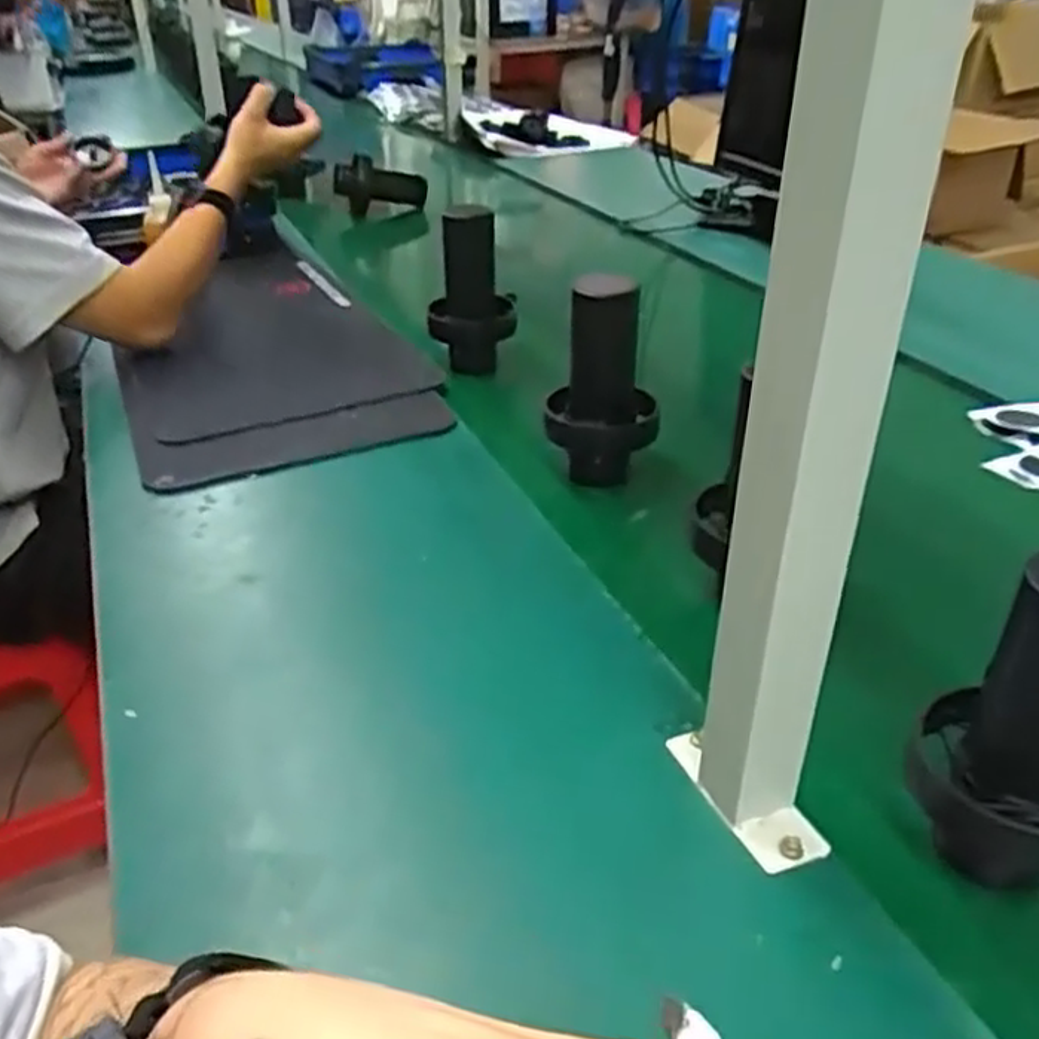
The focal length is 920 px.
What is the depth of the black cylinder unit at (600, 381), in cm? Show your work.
Endpoints: (601, 274), (600, 488)
Real size ≈ 18.3 cm
Size in pixels = √((601 − 600)² + (488 − 274)²) = 214 px
Distance = focal length × real size / size in pixels = 920 × 18.3 / 214 = 78.7 cm
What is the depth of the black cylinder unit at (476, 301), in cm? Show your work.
Endpoints: (472, 205), (471, 376)
Real size ≈ 18.4 cm
Size in pixels = √((472 − 471)² + (376 − 205)²) = 171 px
Distance = focal length × real size / size in pixels = 920 × 18.4 / 171 = 99.0 cm
